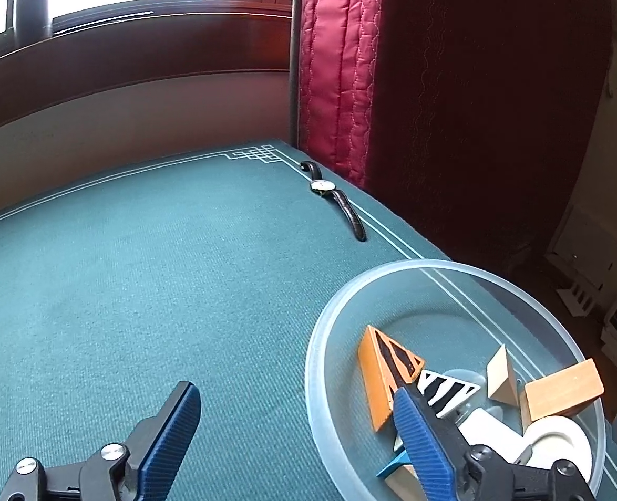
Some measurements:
Query: how far past the orange striped wedge at (387, 373) is the wristwatch at (337, 197), depth-wise
No need to be exact.
Result: 7 in
Query: Can you tell how far the black-and-white striped block at (450, 391) is from the camera? No need to be exact.
Result: 6 in
Query: Please report the distance between the lens and the red curtain at (426, 76). No need to be exact.
Result: 14 in
Query: Tell me whether the surface at (384, 301) is closer to the camera than the surface at (468, 457).
Result: no
Query: Estimate the camera's range to the surface at (469, 319). No need to be exact.
Result: 10 in
Query: what is distance between the wristwatch at (337, 197) and the orange striped wedge at (387, 373)
No need to be exact.
Result: 9 in
Query: Between the red curtain at (426, 76) and the black-and-white striped block at (450, 391), what's the distance? No need to be exact.
Result: 15 in
Query: Okay, the surface at (533, 461) versus the surface at (567, 269): which one's closer to the camera?
Result: the surface at (533, 461)
